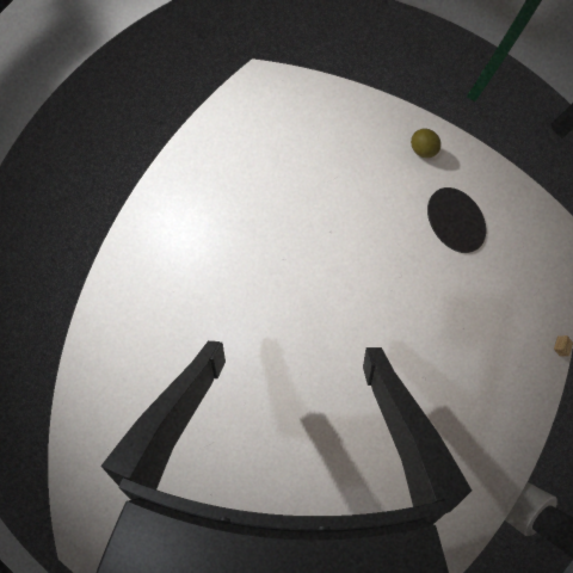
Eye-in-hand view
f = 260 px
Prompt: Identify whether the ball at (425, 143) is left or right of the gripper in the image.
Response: Hmm, right.

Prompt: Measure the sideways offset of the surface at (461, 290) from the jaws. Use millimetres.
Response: Just about 193mm to the right.

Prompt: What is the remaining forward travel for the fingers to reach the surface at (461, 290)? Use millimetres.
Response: Looks like 108mm.

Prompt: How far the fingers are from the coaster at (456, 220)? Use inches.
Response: 10.5in from the fingertips.

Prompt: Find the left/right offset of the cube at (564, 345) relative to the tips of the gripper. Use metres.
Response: Close to 0.390m to the right.

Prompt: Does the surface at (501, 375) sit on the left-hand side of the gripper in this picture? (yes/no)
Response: no

